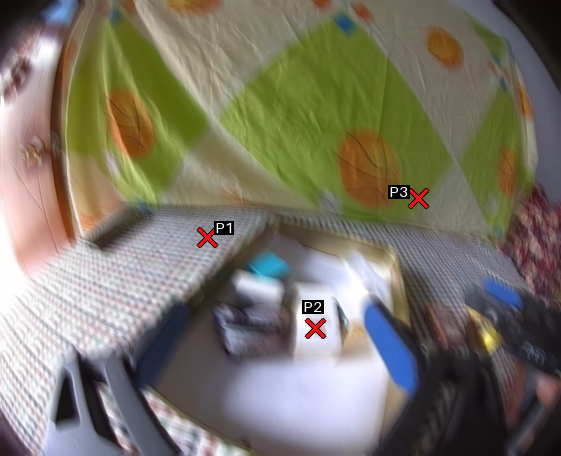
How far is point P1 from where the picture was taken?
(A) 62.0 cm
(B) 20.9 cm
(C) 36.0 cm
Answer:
C
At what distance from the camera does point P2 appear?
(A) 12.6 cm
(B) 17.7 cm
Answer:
B
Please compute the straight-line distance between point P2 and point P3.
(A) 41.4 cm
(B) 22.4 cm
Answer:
A
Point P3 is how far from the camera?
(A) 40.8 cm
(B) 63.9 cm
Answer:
A
